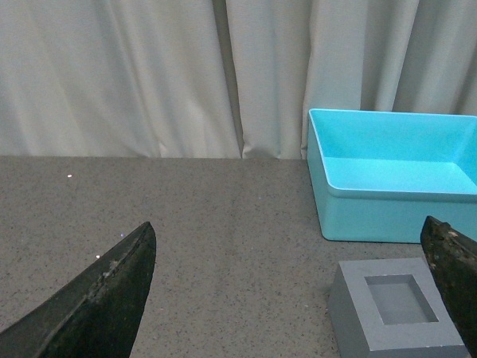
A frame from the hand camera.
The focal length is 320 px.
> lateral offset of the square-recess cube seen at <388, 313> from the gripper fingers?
4.5 in to the right
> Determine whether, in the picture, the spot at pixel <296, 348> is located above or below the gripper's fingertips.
below
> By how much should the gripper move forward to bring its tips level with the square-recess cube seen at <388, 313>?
4.2 in
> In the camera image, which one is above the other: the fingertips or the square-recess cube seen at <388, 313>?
the fingertips
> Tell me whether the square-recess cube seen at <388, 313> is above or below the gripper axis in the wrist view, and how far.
7.6 in down
